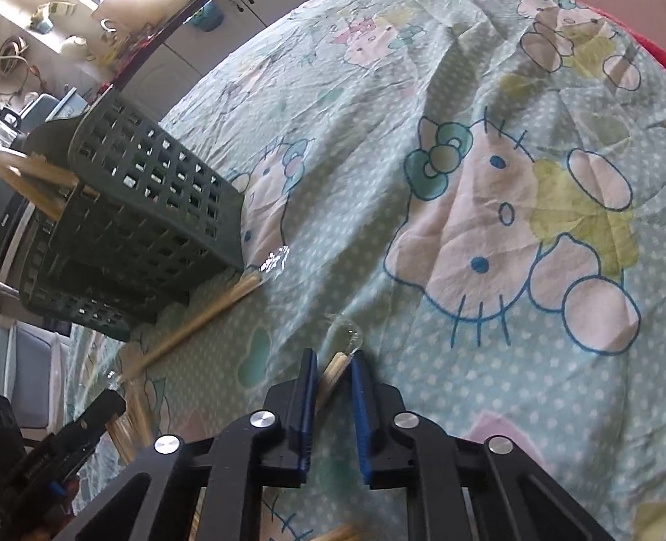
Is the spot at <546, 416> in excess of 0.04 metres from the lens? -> Yes
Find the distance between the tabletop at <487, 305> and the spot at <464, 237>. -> 2.9 centimetres
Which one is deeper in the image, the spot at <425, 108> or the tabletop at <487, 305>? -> The spot at <425, 108>
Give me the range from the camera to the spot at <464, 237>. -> 11.4 centimetres
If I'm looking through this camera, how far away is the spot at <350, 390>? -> 11.6 centimetres
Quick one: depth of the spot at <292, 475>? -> 6.3 centimetres
